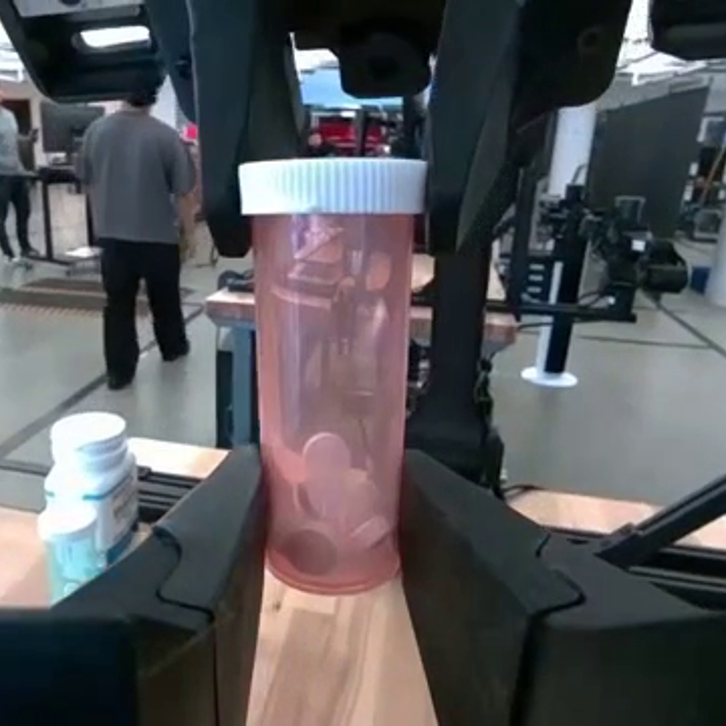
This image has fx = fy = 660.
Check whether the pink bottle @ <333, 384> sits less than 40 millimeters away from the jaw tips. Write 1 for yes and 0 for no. 1
